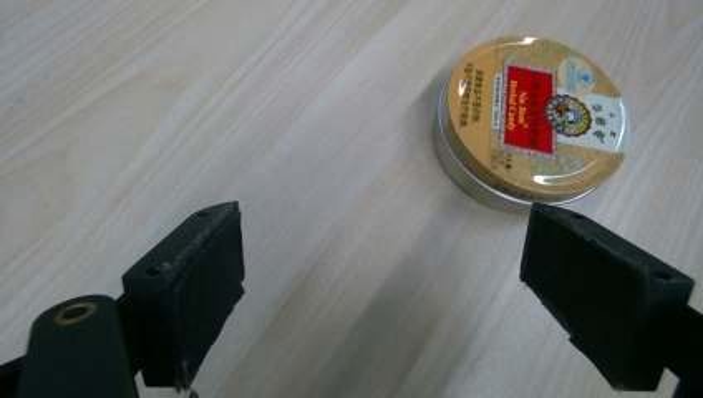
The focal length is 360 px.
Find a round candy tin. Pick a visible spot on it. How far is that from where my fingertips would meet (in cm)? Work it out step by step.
Where the fingertips would meet: pixel (382, 223), depth ≈ 11.4 cm
Round candy tin: pixel (533, 128), depth ≈ 13.2 cm
Forward = object depth − fingertip depth = 13.2 − 11.4 = 1.8 cm
Right of the fingertips ≈ 5.7 cm
Down from the fingertips ≈ -3.4 cm
Straight-line distance = √(forward² + right² + down²) = √(1.8² + 5.7² + (-3.4)²) = 6.9 cm
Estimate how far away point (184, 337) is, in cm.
6.5
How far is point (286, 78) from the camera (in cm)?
16.2
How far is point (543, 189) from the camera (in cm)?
12.4
